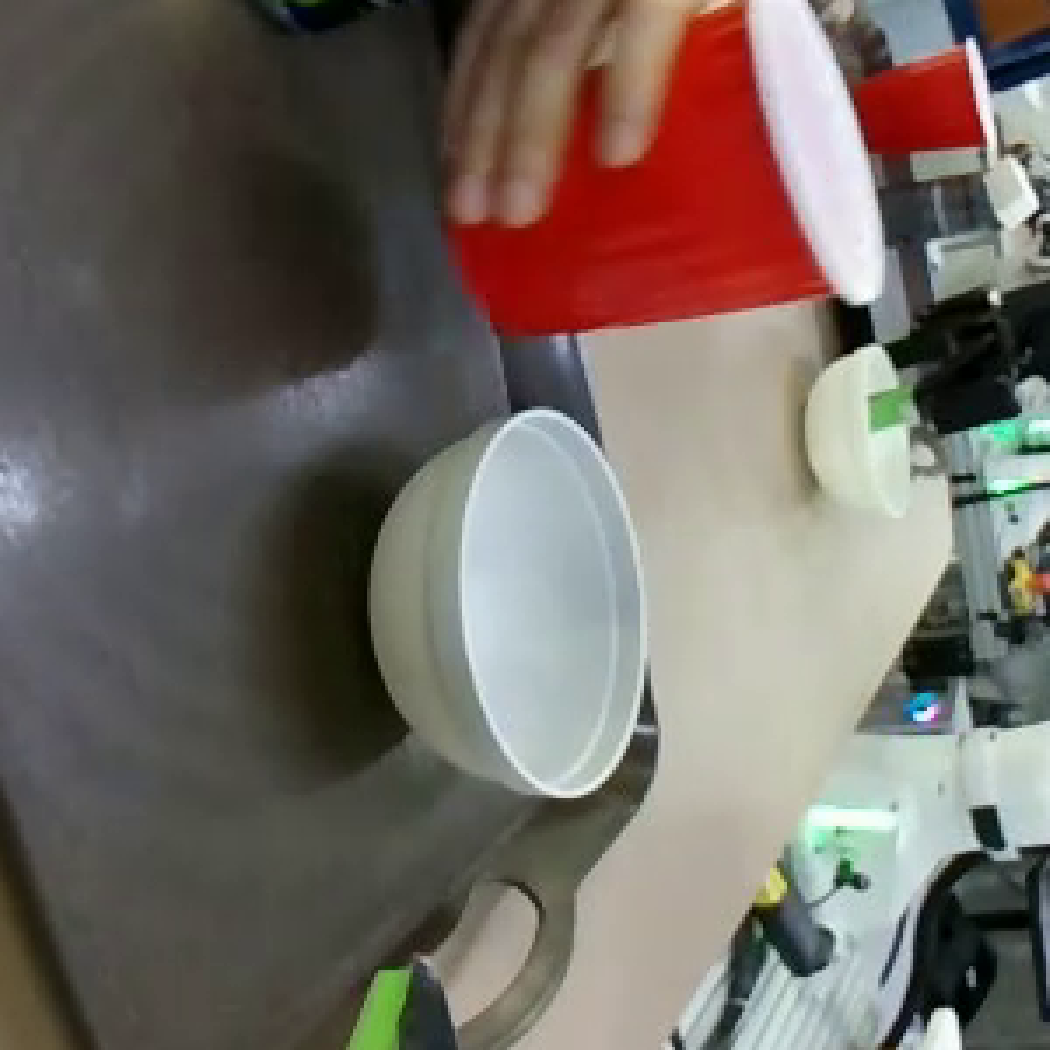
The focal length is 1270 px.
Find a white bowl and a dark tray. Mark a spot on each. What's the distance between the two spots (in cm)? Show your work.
White bowl: pixel (859, 460), depth ≈ 77.9 cm
Dark tray: pixel (180, 330), depth ≈ 29.4 cm
Offset in the image plane ≈ 22.3 cm
Depth offset = 77.9 − 29.4 = 48.5 cm
Straight-line distance = √(offset in the image plane² + depth offset²) = √(22.3² + 48.5²) = 53.4 cm
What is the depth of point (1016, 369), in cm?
78.6
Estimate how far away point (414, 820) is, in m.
0.366
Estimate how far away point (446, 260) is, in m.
0.420
